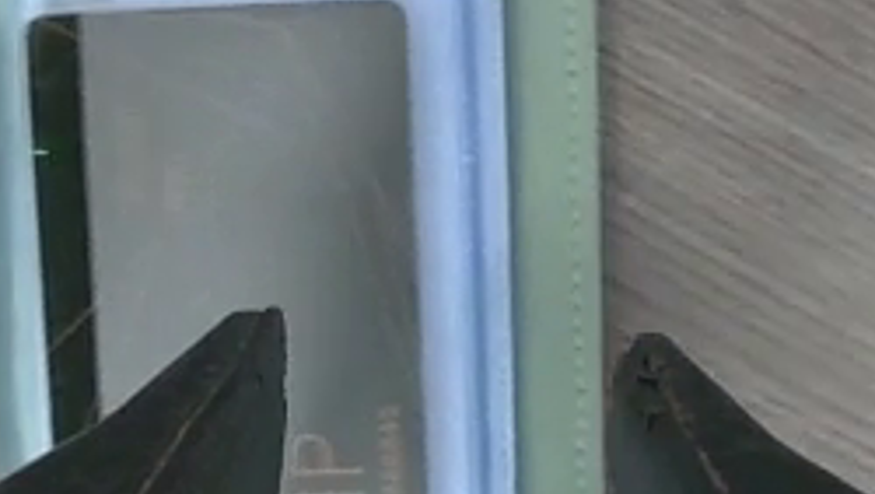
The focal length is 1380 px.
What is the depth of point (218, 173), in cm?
19.3
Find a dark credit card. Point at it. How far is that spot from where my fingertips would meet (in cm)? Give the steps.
Where the fingertips would meet: pixel (441, 357), depth ~ 14.9 cm
Dark credit card: pixel (225, 166), depth ~ 19.3 cm
Forward = object depth - fingertip depth = 19.3 - 14.9 = 4.4 cm
Right of the fingertips ~ -3.1 cm
Down from the fingertips ~ -2.1 cm
Distance = sqrt(forward**2 + right**2 + down**2) = sqrt(4.4**2 + (-3.1)**2 + (-2.1)**2) = 5.8 cm
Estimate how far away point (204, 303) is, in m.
0.195
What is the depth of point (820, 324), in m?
0.196
